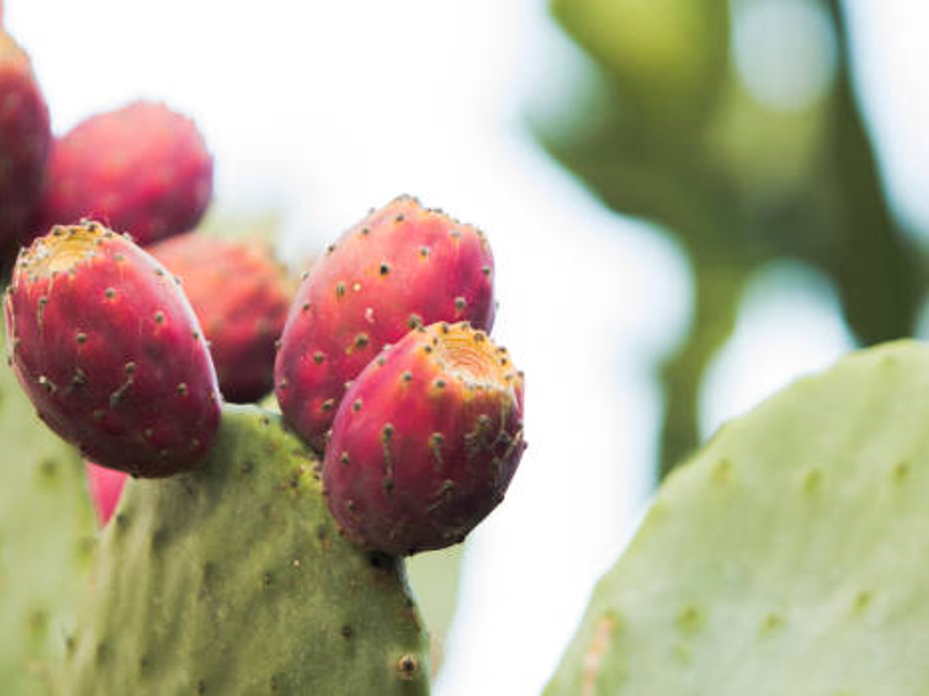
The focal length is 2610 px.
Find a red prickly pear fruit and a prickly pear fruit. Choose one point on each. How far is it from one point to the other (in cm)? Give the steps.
Red prickly pear fruit: pixel (110, 351), depth ~ 64.2 cm
Prickly pear fruit: pixel (377, 304), depth ~ 66.3 cm
Difference across the image ~ 6.7 cm
Depth difference = 66.3 - 64.2 = 2.1 cm
Distance = sqrt(difference across the image**2 + depth difference**2) = sqrt(6.7**2 + 2.1**2) = 7.0 cm
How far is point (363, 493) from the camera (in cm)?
64.2
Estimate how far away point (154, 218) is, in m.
0.860
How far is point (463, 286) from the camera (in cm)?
66.3
